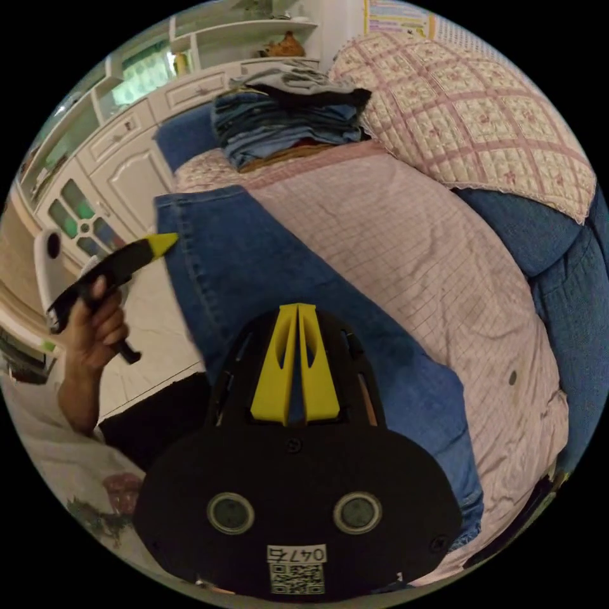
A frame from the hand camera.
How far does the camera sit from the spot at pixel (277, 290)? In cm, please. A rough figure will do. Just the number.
36
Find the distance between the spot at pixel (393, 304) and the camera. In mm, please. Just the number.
371
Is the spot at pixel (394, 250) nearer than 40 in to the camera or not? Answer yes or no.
yes
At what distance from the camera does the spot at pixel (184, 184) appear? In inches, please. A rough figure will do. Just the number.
25
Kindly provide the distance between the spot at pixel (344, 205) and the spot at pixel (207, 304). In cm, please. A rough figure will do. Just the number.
48
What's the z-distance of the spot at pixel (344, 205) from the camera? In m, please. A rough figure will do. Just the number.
0.49
